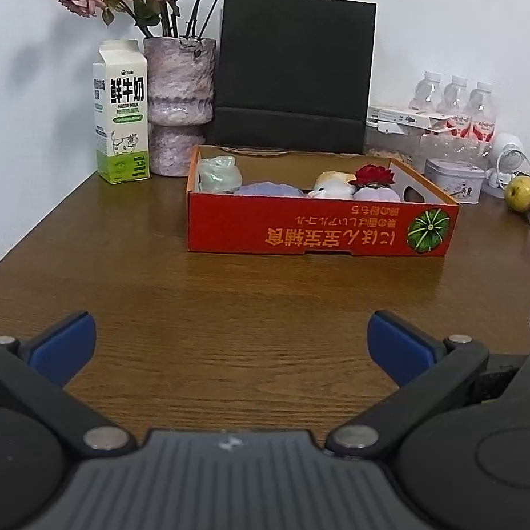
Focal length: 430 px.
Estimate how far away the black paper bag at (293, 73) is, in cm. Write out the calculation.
True size ≈ 26.1 cm
Endpoints: (215, 66), (370, 80)
Size in pixels = sqrt((370 - 215)^2 + (80 - 66)^2) = 156 px
Distance from the camera = focal length * true size / size in pixels = 430 * 26.1 / 156 = 71.9 cm
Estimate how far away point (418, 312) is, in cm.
38.6
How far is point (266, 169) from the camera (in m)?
0.686
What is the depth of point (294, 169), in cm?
68.9
